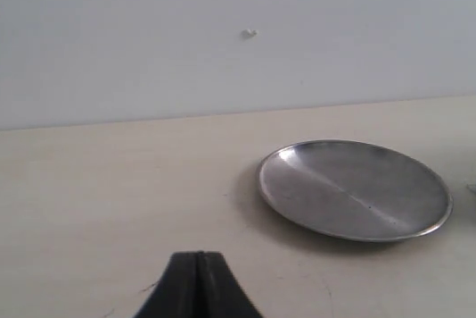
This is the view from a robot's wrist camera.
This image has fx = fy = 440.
Ignoring sideways offset, the plate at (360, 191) is ahead of the fingertips along the approach axis by 358 millimeters.
The sideways correction needed to align the end effector with the plate is 185 millimeters right.
